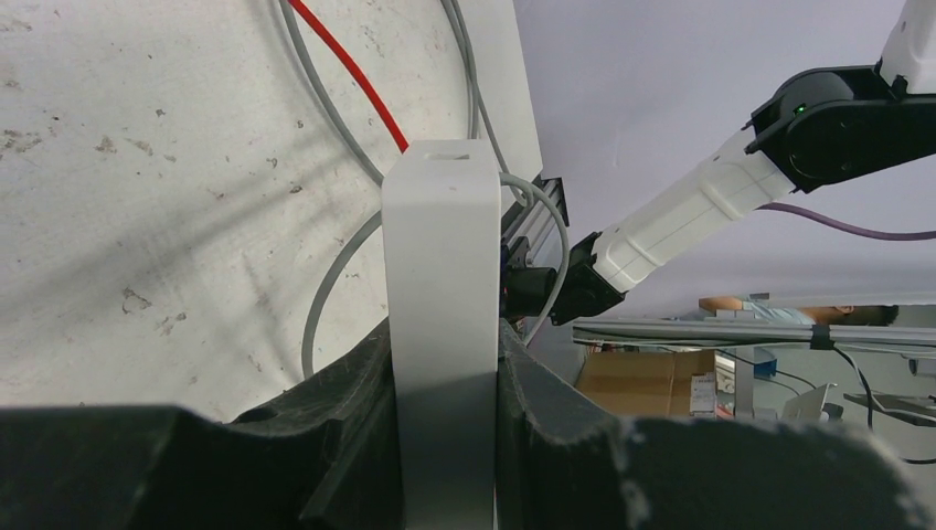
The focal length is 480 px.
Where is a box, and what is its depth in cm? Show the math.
Location: (641, 383)
Edge pixels: (576, 383), (715, 383)
Apparent span = 715 - 576 = 139 px
True span: about 24.4 cm
Distance from the camera = focal length * true span / apparent span = 480 * 24.4 / 139 = 84.3 cm
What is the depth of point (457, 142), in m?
0.128
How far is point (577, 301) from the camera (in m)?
0.540
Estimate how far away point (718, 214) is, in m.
0.431
